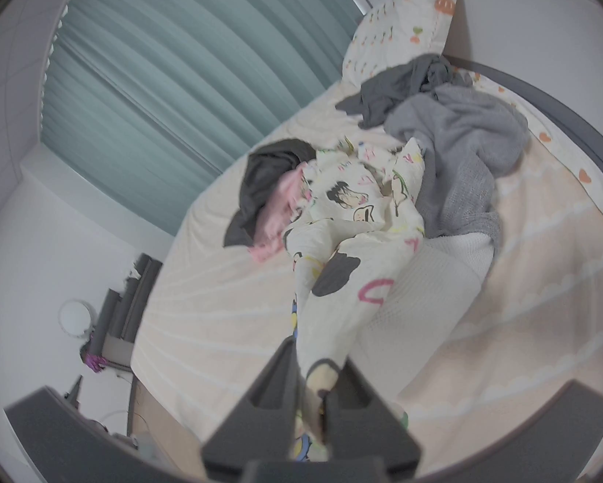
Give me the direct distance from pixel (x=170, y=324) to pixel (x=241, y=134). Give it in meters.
approximately 1.42 meters

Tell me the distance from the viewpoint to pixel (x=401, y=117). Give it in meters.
approximately 0.30 meters

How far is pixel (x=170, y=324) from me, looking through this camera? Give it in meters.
approximately 0.64 meters

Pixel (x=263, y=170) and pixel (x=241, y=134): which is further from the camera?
pixel (x=241, y=134)

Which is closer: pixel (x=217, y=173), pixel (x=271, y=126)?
pixel (x=271, y=126)

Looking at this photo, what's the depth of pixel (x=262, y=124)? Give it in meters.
approximately 1.32 meters

